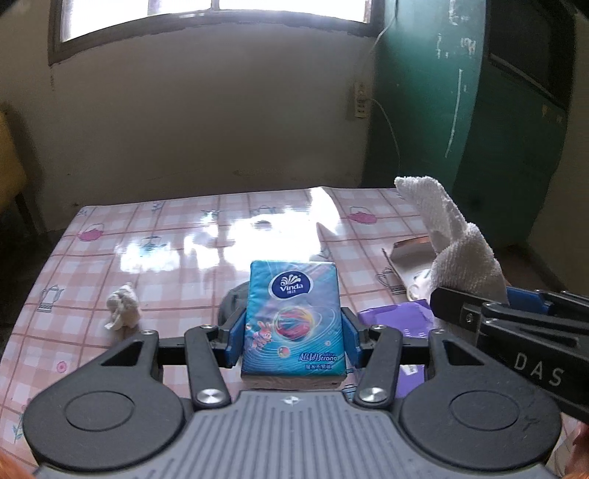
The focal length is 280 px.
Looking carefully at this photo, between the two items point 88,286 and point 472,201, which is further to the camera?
point 472,201

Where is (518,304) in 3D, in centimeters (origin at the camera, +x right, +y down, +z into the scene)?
(13.7, 3.3, 12.3)

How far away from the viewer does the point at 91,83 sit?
0.704 metres

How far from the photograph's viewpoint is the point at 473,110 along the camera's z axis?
58.4cm

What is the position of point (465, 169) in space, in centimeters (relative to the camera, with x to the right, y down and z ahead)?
(53.9, -25.7, 71.1)

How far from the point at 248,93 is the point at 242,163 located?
313mm

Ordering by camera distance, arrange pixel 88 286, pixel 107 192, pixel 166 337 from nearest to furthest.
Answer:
pixel 166 337 < pixel 88 286 < pixel 107 192

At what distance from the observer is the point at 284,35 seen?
32.99 inches

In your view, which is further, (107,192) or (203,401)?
(107,192)

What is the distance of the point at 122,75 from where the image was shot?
0.743m

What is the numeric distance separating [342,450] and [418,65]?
1.089 metres

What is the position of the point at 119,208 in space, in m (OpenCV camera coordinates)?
(-0.410, -0.100, 0.544)

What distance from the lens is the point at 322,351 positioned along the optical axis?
0.122 metres

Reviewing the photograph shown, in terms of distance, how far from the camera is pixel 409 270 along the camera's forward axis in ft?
1.419

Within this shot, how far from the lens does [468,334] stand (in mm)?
121

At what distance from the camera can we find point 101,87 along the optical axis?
2.417ft

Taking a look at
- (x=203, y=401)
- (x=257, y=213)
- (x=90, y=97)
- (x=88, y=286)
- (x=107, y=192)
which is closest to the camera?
(x=203, y=401)

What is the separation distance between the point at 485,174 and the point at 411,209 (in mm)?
430

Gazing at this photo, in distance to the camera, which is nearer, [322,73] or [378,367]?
[378,367]

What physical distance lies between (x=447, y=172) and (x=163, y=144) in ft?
3.524

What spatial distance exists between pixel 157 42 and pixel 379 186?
114.7 centimetres

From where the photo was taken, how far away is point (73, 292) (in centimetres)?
34.4

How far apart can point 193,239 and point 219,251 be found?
0.063 metres
